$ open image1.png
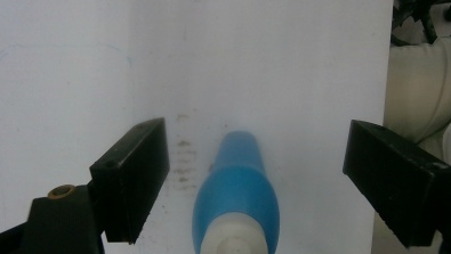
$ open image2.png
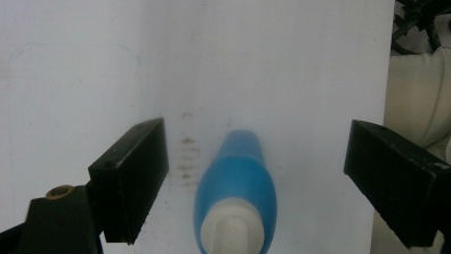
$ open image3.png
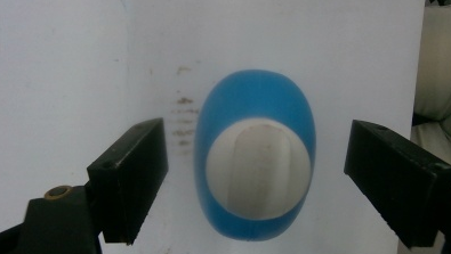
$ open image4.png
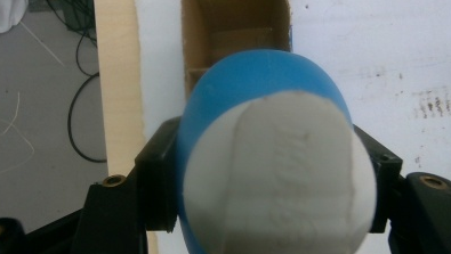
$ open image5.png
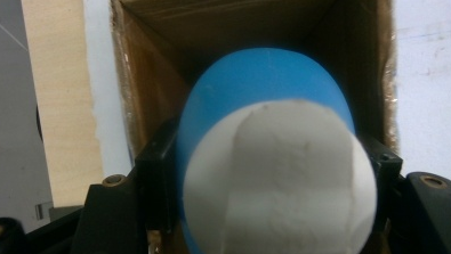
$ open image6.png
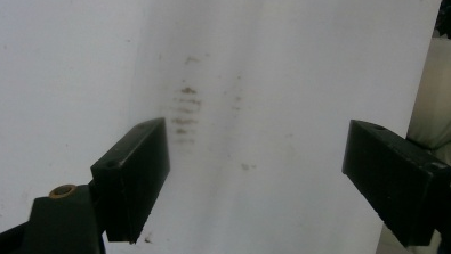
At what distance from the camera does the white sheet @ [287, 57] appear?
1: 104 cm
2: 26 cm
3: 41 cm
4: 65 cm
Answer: 2
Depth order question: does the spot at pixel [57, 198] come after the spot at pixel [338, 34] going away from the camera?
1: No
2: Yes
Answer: 1
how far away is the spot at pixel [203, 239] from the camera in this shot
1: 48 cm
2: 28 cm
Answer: 2
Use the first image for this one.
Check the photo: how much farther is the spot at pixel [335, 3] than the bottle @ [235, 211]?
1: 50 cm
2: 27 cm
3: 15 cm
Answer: 3
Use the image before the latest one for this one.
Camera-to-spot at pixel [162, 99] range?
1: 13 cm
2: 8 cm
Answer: 1
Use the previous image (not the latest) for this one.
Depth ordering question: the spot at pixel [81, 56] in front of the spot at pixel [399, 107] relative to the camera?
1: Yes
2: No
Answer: 2
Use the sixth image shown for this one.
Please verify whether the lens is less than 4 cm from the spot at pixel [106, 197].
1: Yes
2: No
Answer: 2
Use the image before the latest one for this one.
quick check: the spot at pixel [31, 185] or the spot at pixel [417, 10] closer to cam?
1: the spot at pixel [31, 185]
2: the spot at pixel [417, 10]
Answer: 2
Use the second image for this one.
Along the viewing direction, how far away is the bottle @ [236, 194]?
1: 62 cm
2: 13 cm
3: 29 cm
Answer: 2
